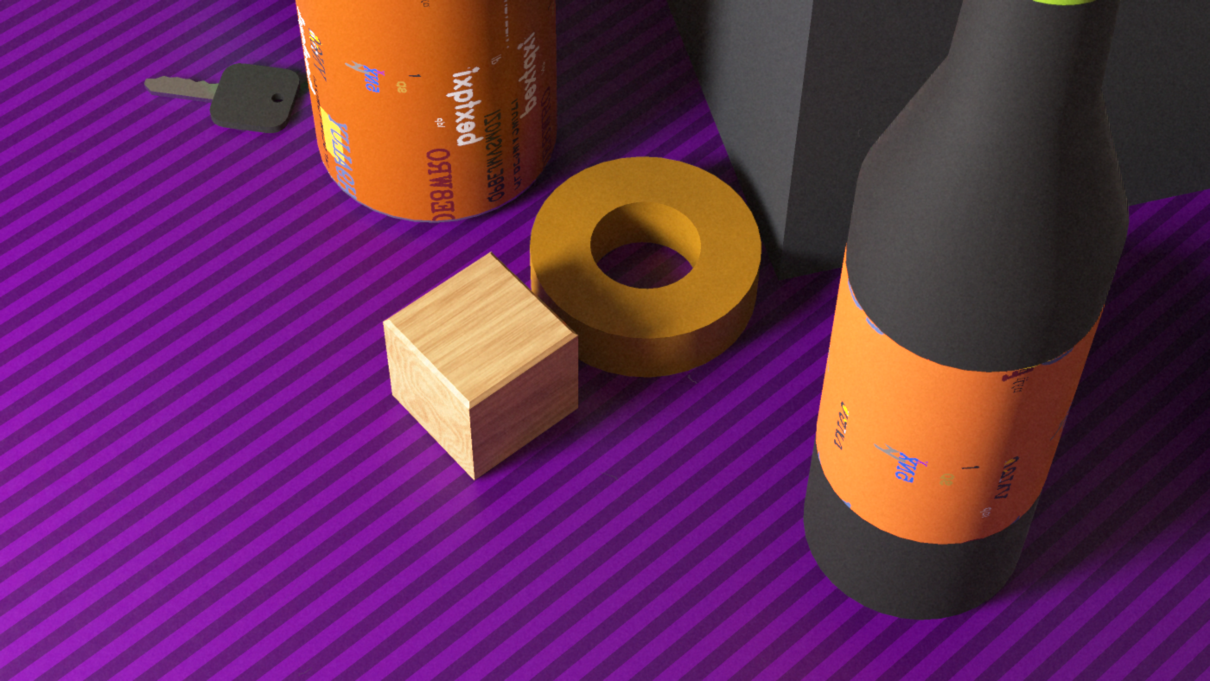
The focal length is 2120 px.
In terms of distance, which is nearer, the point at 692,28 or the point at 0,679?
the point at 0,679

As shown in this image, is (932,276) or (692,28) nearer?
(932,276)

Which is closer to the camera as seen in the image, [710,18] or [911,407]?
[911,407]

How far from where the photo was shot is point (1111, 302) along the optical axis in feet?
2.047

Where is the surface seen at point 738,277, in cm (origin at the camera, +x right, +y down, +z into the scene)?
(3.8, -1.8, 60.4)

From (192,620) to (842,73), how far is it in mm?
225

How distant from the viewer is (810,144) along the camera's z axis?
580 millimetres

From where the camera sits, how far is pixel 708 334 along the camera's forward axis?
1.964 ft

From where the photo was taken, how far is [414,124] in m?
0.598

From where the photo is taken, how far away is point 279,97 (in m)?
0.667

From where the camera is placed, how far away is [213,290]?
624 millimetres

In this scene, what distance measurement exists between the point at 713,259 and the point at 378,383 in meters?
0.102

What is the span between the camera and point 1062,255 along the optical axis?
44.5cm

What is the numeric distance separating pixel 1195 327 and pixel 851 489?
0.489 feet

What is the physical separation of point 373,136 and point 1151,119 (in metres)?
0.225

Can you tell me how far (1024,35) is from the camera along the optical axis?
0.406 meters

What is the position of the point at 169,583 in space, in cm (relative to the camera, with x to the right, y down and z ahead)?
(-11.6, 6.5, 56.6)
